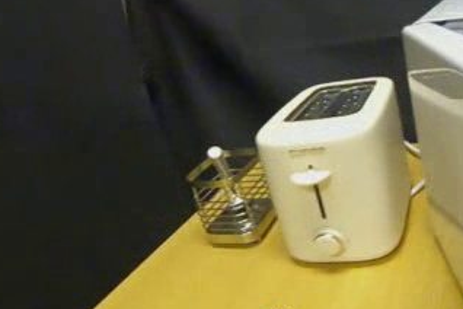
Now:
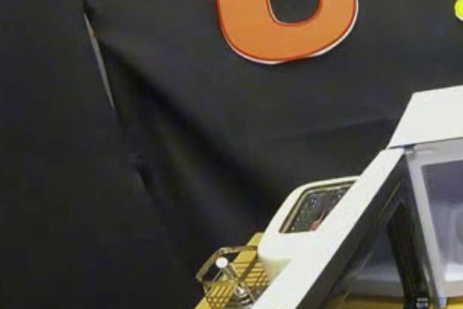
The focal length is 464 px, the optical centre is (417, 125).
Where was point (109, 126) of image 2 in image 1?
[120, 37]
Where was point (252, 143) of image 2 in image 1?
[265, 52]
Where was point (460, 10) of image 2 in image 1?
out of view
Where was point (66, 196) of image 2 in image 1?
[66, 105]
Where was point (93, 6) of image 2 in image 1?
out of view
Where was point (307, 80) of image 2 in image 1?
out of view
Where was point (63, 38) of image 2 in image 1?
out of view
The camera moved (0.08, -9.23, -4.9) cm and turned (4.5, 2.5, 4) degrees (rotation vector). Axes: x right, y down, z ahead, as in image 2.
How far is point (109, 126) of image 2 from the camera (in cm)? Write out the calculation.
In image 1: (120, 37)
Lens distortion: too large to triangulate
Depth ≈ 76.9 cm
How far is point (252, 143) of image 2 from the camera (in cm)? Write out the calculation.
In image 1: (265, 52)
Lens distortion: too large to triangulate
Depth ≈ 82.7 cm
